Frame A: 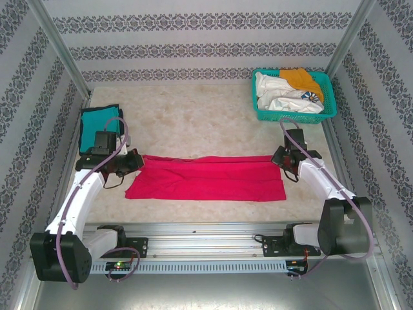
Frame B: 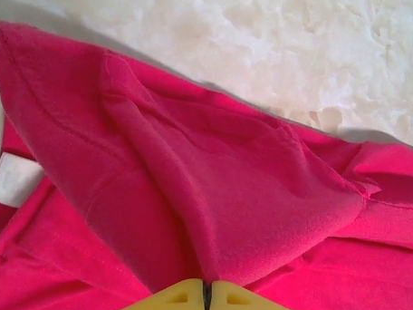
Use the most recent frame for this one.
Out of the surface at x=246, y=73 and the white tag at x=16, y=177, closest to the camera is the white tag at x=16, y=177.
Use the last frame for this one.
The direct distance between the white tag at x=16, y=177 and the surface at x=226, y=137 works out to 128 mm.
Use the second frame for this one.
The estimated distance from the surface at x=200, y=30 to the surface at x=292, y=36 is 83 mm.
